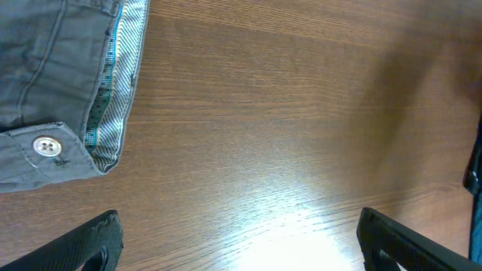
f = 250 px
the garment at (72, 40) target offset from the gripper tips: Left by 4.9 inches; up by 2.2 inches; forward by 4.8 inches.
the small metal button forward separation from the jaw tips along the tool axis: 2.6 inches.
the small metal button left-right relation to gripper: Left.
